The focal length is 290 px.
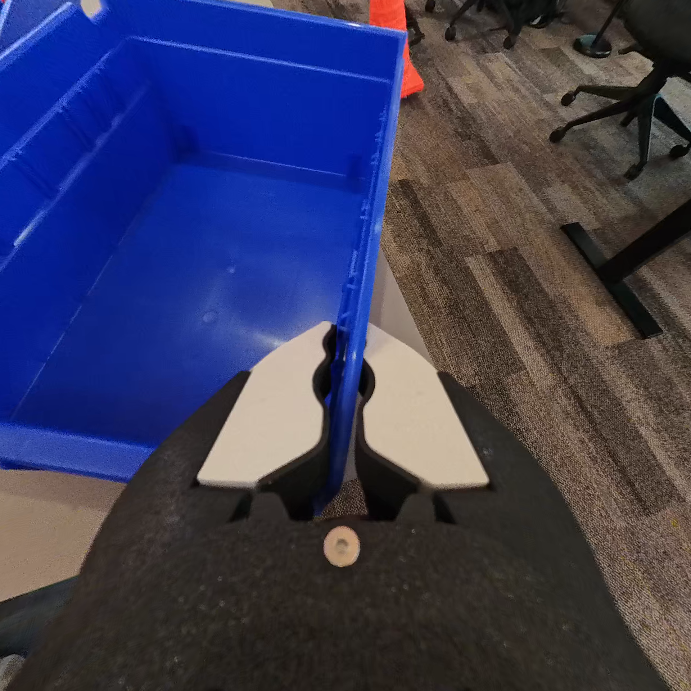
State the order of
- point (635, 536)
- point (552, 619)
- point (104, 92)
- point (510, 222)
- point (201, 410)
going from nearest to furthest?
point (552, 619) < point (201, 410) < point (104, 92) < point (635, 536) < point (510, 222)

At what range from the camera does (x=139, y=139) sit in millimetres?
230

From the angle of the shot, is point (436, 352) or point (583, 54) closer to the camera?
point (436, 352)

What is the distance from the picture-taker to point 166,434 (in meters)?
0.177

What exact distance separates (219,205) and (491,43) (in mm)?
2790

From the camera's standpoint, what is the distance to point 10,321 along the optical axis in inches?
6.49

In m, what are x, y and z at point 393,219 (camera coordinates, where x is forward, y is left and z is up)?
(1.272, -0.209, 0.553)

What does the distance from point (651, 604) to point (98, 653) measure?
1.267 m

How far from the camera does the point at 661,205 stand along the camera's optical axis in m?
1.381

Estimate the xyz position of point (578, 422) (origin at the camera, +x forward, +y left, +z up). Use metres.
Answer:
(0.944, -0.758, -0.250)

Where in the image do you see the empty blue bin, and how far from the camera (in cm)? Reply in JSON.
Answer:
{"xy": [261, 112], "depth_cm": 24.0}

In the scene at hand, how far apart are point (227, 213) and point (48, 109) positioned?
4.34 inches

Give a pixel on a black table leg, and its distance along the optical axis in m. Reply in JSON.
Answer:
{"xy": [617, 261], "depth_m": 1.113}

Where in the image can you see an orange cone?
[409,75]

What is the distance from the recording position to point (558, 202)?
1358 mm

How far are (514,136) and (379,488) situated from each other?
6.811 ft

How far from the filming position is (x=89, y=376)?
0.187 meters

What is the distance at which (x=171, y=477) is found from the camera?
6.3cm

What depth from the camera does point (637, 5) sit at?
1.181 m

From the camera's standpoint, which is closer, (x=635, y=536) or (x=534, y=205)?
(x=635, y=536)
